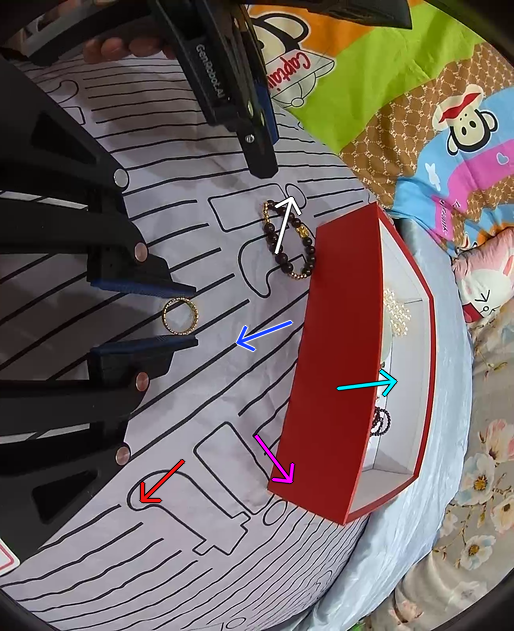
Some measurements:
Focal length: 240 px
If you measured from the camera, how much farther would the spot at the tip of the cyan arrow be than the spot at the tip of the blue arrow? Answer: The spot at the tip of the cyan arrow is 110 mm farther back.
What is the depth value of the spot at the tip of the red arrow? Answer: Estimated at 98 mm.
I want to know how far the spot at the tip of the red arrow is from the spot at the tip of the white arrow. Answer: 250 mm or so.
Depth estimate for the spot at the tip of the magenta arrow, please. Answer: Estimated at 131 mm.
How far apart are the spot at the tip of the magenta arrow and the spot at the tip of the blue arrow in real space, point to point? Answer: 98 mm or so.
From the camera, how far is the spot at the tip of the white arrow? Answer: That's 198 mm.
